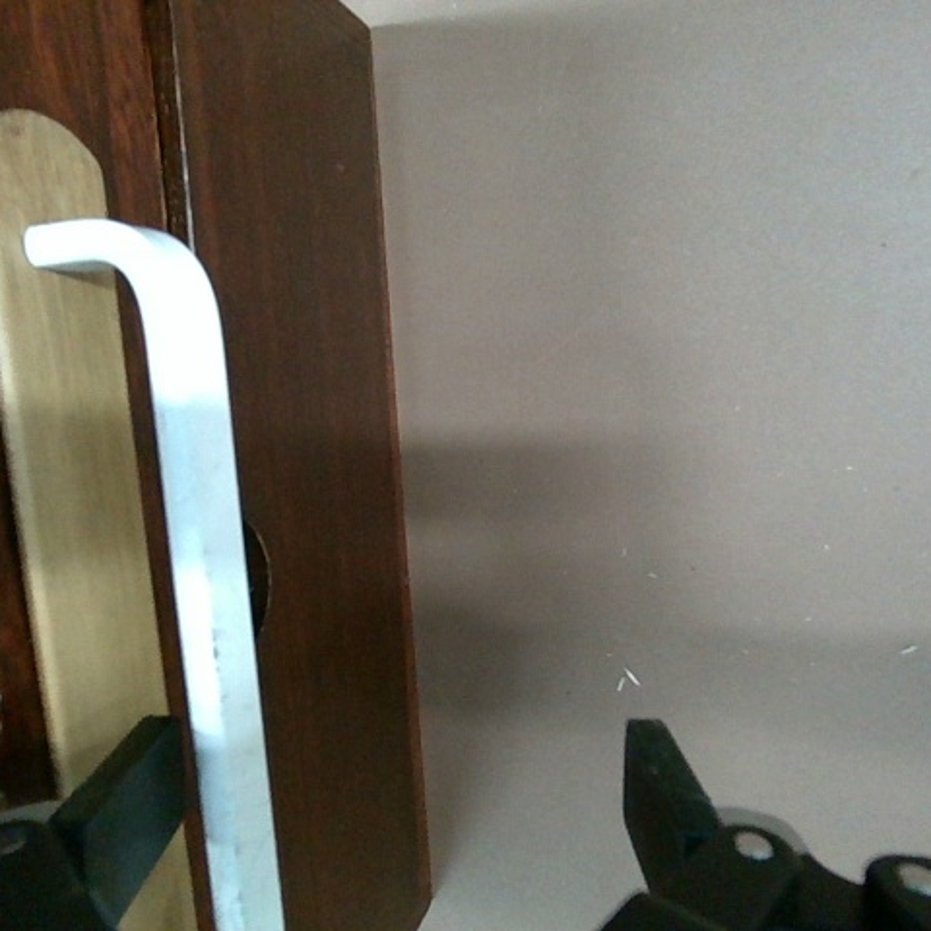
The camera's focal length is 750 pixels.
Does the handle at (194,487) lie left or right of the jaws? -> The handle at (194,487)? left.
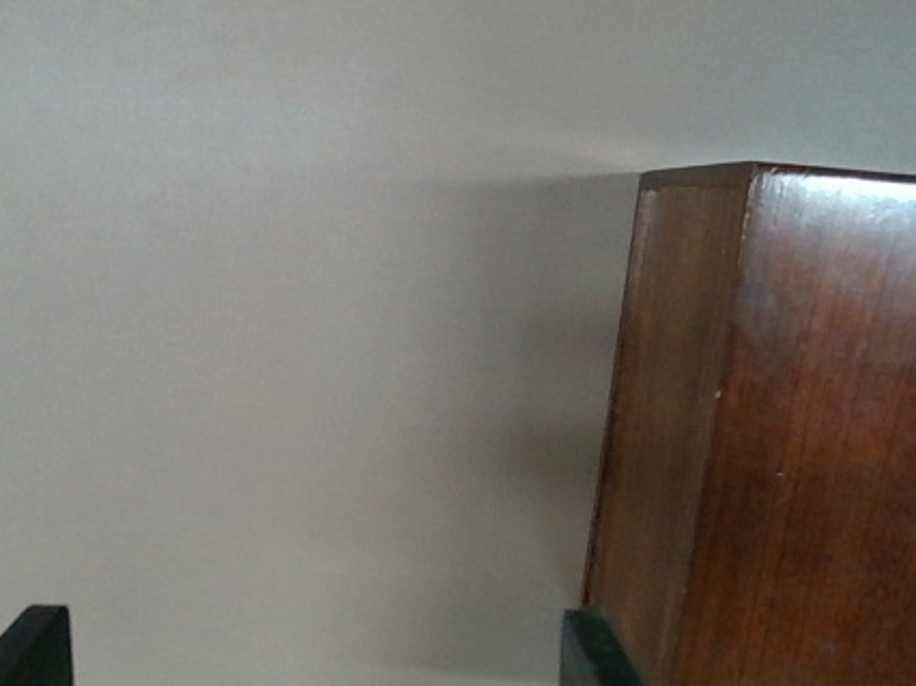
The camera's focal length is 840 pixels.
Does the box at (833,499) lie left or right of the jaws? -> The box at (833,499)? right.
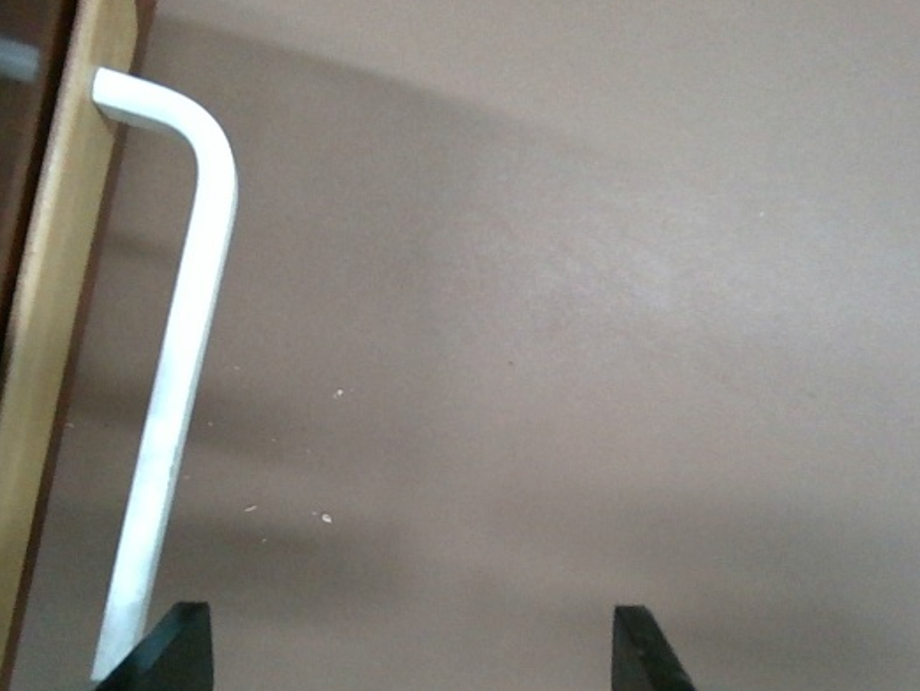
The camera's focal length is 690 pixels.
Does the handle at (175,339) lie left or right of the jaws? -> The handle at (175,339)? left.
